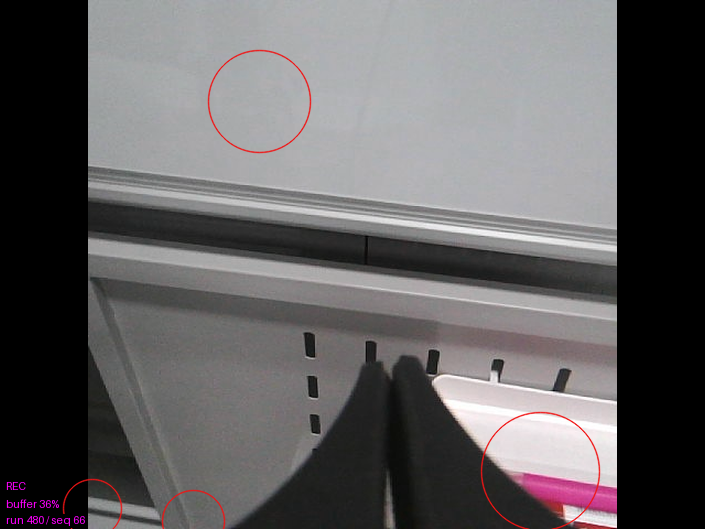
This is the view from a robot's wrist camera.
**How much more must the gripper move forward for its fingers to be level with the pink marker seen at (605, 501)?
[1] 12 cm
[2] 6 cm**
[1] 12 cm

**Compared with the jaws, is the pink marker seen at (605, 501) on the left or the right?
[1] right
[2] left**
[1] right

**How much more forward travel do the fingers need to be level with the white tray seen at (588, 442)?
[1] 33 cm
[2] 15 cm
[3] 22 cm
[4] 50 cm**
[2] 15 cm

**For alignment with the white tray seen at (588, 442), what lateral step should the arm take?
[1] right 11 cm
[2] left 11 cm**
[1] right 11 cm

